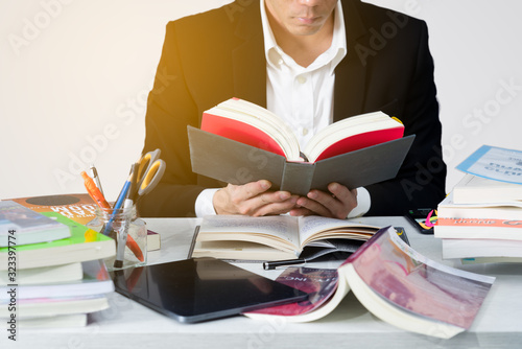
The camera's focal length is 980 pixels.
**What's the physical length of the black tablet at (200, 289)?
A. 0.22 metres
B. 2.15 metres
C. 0.47 metres
D. 1.01 metres**
A

**Measure longest side of the open book at (389, 289).
A. 0.53 metres
B. 0.27 metres**
B

**Can you measure the colorful book cover at (75, 210) to the open book at (389, 289)?
A. 0.08 metres
B. 0.15 metres
C. 0.51 metres
D. 0.28 metres**
C

**Which sits in front relative to the camera, the black tablet at (200, 289) or the colorful book cover at (75, 210)?
A. the black tablet
B. the colorful book cover**
A

